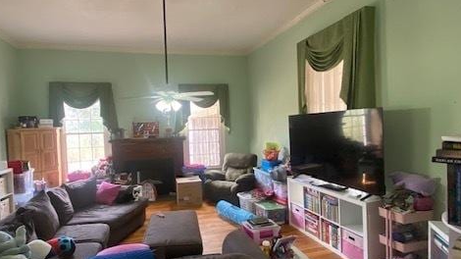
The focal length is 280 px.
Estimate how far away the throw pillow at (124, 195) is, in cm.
395.5
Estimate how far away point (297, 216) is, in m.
3.830
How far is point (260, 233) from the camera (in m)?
2.508
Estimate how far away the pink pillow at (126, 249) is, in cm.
152.3
